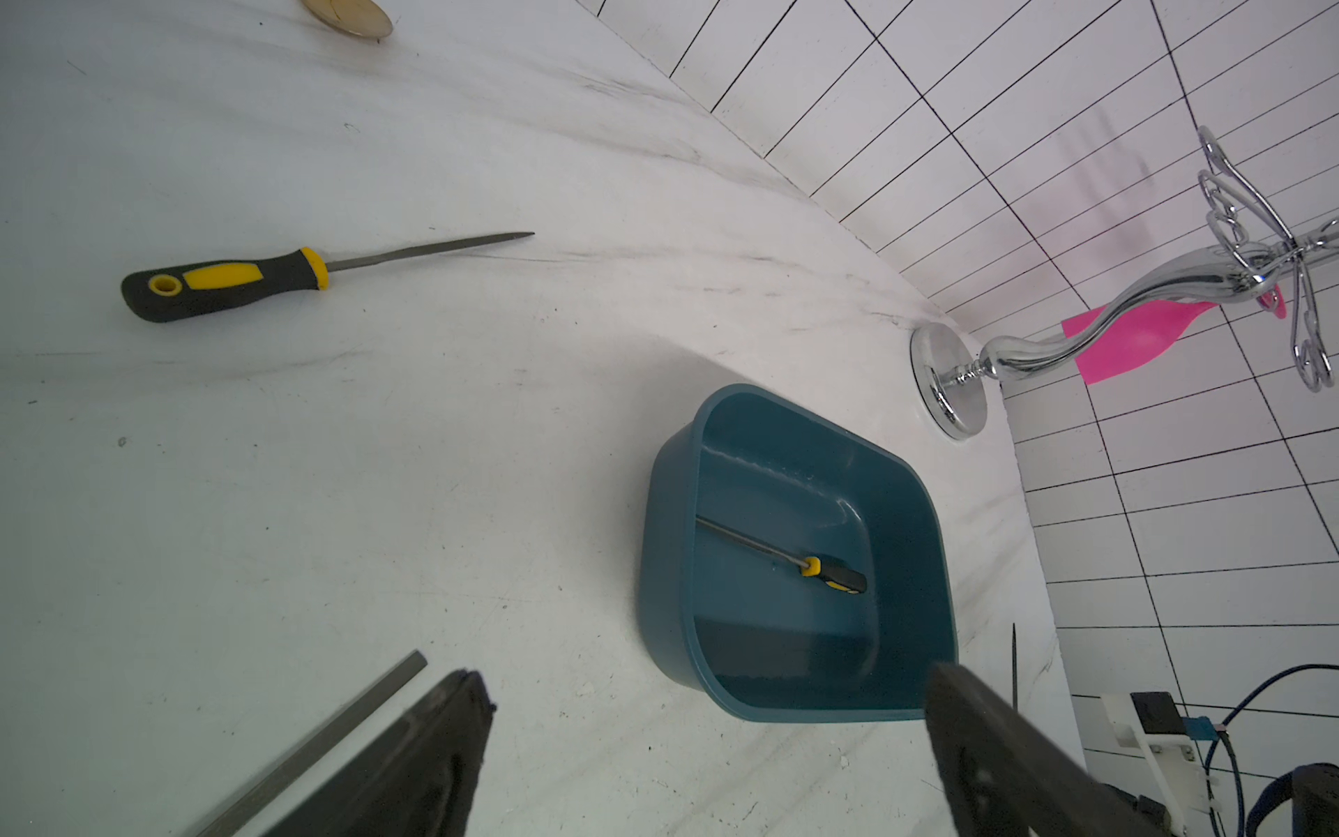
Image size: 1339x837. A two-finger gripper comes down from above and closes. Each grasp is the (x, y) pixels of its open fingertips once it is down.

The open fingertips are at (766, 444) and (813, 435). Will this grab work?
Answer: No

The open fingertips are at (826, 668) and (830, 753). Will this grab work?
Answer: Yes

